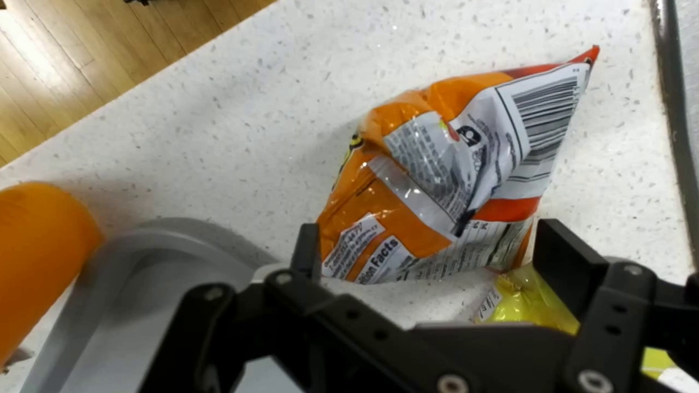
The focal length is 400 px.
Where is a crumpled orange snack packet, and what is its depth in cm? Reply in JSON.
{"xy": [437, 180], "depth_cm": 15.0}
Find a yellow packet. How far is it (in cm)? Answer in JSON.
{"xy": [527, 301], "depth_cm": 18.6}
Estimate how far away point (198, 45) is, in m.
1.04
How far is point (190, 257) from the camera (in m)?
0.23
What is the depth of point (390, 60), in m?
0.18
